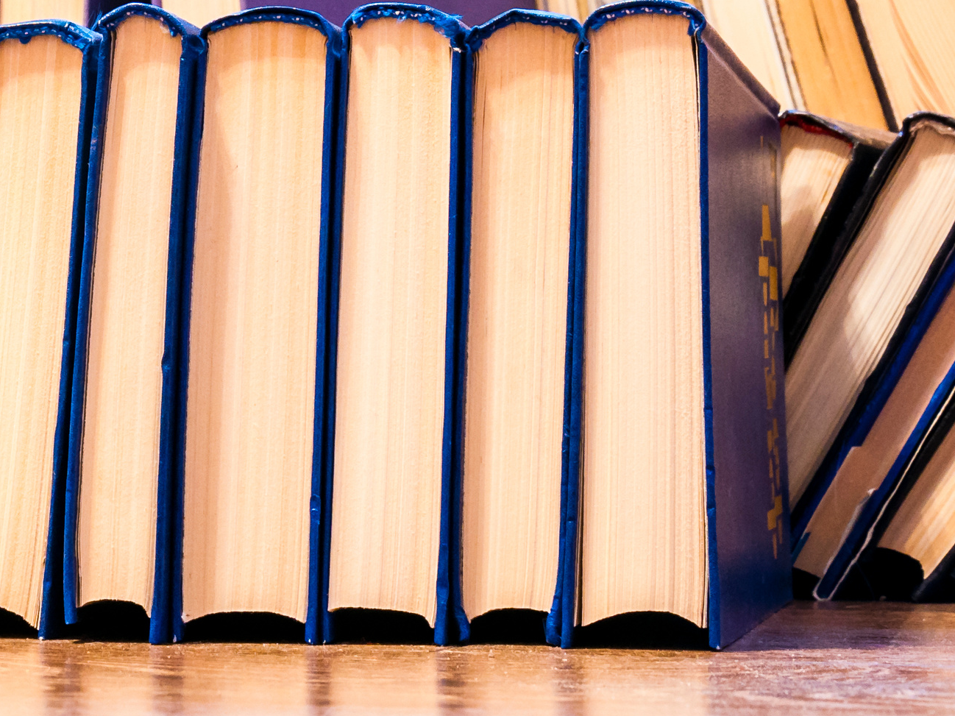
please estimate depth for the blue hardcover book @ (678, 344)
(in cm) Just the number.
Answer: 84.8
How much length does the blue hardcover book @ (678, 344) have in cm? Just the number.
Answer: 17.5
